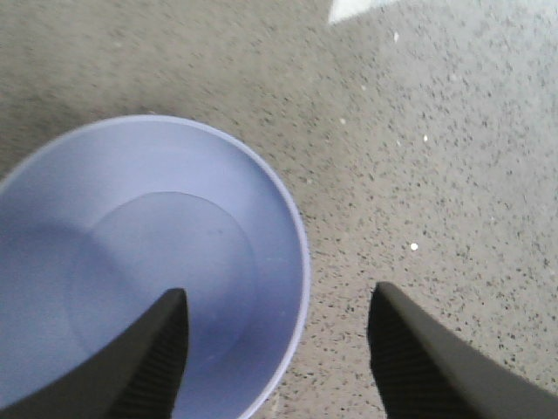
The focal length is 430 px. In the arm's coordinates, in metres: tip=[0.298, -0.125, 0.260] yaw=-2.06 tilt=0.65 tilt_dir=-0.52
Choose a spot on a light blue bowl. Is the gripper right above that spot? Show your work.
Light blue bowl: at (134, 207)
Where the gripper would land: (280, 321)
Error right in the picture: about -0.084 m
Error up in the picture: about 0.069 m
Picture right, in the arm's axes = (cos(yaw), sin(yaw)) = (cos(-2.06), sin(-2.06)) = (-0.470, -0.883)
Picture up, in the arm's axes = (-sin(yaw), cos(yaw)) = (0.883, -0.470)
Move = error right * picture right + error up * picture up = -0.084 * (-0.470, -0.883) + 0.069 * (0.883, -0.470) = (0.100, 0.042) m
Target = tip + move = (0.298, -0.125) + (0.100, 0.042) = (0.398, -0.083) m
Length of the move = sqrt(0.100^2 + 0.042^2) = 0.108 m
Lined up (within 0.02 m)? 0.108 >= 0.02, so no
